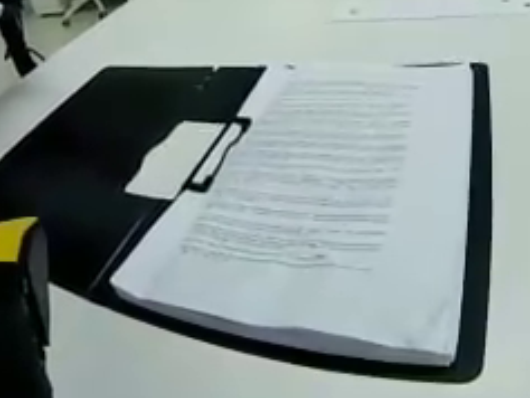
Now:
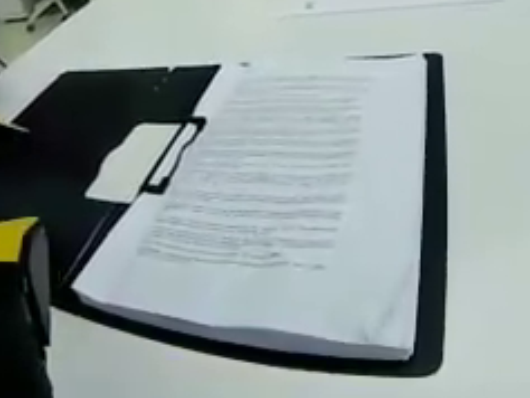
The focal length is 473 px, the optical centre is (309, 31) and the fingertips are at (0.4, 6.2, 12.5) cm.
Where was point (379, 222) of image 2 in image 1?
[424, 227]
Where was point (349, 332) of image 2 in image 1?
[393, 335]
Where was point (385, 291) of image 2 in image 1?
[430, 297]
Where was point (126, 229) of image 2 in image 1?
[167, 226]
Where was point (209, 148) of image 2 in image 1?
[253, 149]
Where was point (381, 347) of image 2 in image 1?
[423, 352]
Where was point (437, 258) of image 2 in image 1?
[481, 265]
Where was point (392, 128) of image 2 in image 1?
[439, 135]
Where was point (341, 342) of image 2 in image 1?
[383, 346]
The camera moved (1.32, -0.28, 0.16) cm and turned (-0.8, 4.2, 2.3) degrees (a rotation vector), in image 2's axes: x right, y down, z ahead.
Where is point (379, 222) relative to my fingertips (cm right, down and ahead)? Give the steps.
Match in image 1: (424, 227)
Lens distortion: too large to triangulate
Depth ≈ 27.4 cm
Right of the camera ≈ 4.3 cm
Down from the camera ≈ 11.8 cm
Offset = (right, down, depth) - fingertips = (4.3, 11.8, 27.4) - (0.4, 6.2, 12.5) = (3.9, 5.6, 14.9) cm
Between the fingers? no
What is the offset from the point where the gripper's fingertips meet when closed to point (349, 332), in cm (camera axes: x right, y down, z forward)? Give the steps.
Match in image 1: (393, 335)
Lens distortion: too large to triangulate
Depth ≈ 20.7 cm
Right of the camera ≈ 2.1 cm
Down from the camera ≈ 15.4 cm
Offset = (right, down, depth) - fingertips = (2.1, 15.4, 20.7) - (0.4, 6.2, 12.5) = (1.7, 9.2, 8.2) cm
Between the fingers? no
